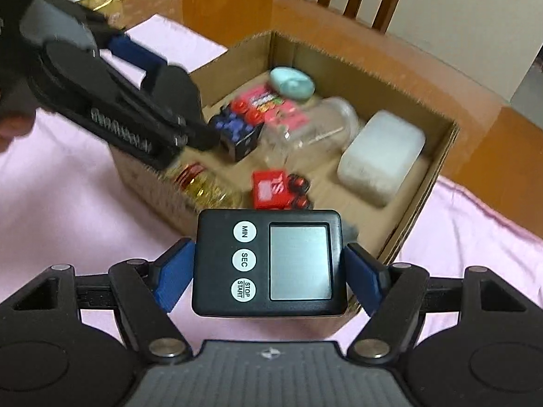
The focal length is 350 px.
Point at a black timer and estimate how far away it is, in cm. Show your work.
Location: (257, 262)
Endpoints: (195, 263), (343, 263)
Size in the image = 343 − 195 = 148 px
Real size ≈ 5.9 cm
Distance from the camera = focal length × real size / size in the image = 350 × 5.9 / 148 = 14.0 cm
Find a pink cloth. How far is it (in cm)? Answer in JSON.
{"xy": [50, 201], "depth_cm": 30.6}
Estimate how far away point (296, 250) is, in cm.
13.6
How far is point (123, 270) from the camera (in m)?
0.09
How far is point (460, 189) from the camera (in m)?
0.36
